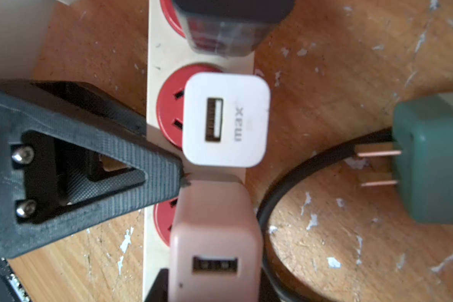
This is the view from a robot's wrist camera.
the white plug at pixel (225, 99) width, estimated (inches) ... 1.0
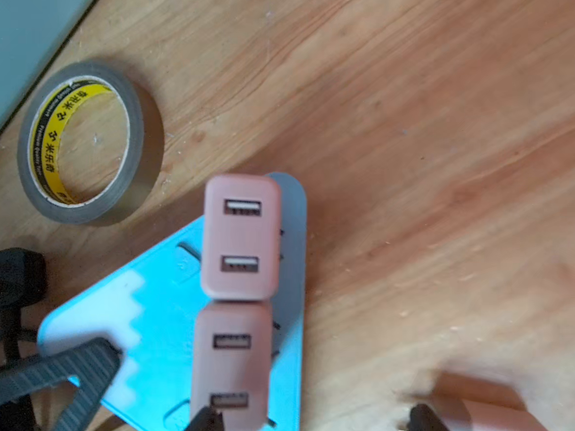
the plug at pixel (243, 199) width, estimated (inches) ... 1.0
